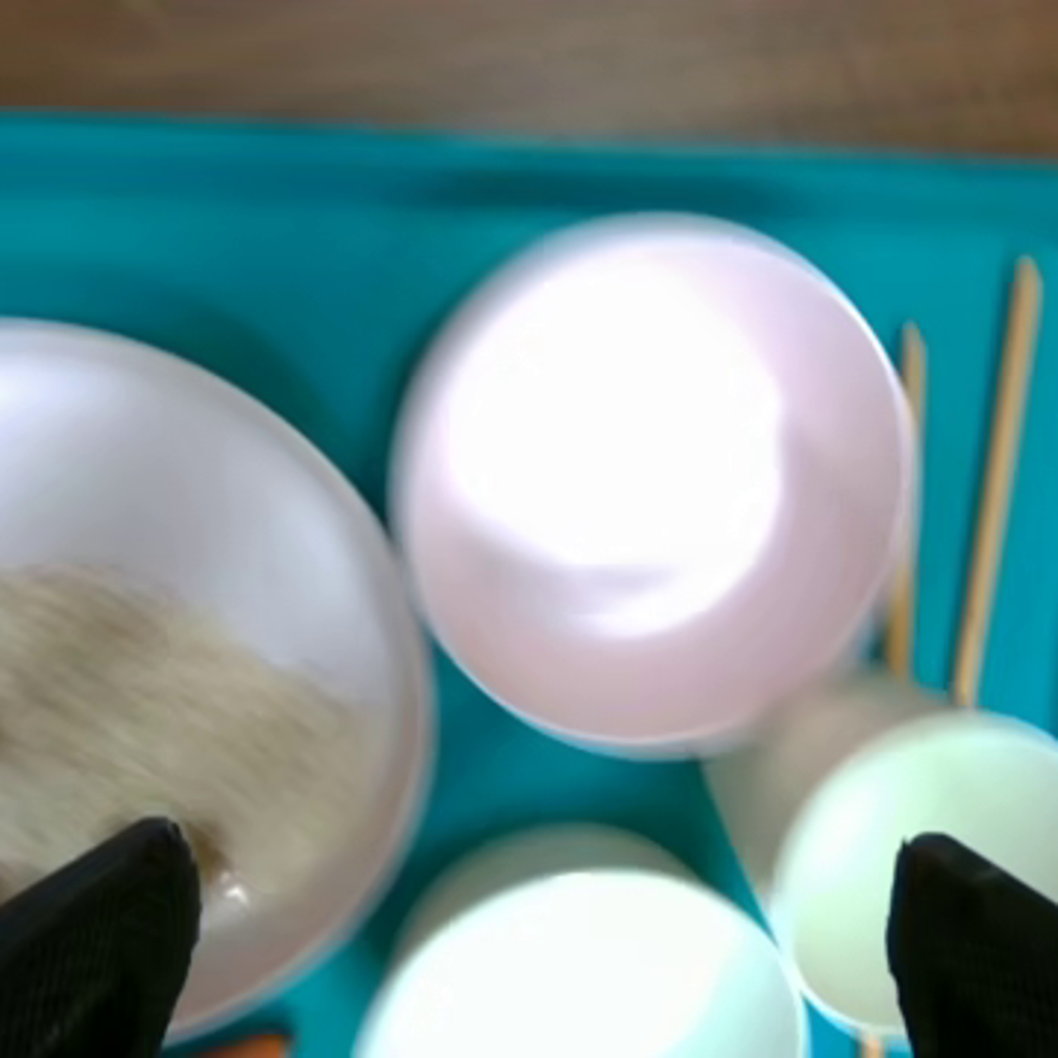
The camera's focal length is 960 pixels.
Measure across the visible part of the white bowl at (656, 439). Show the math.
Actual size ≈ 11.7 cm
Opposite edges: (435, 631), (868, 328)
Size in pixels = √((868 - 435)² + (631 - 328)²) = 528 px
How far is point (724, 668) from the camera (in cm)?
24.7
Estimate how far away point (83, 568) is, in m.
0.237
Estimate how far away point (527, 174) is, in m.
0.230
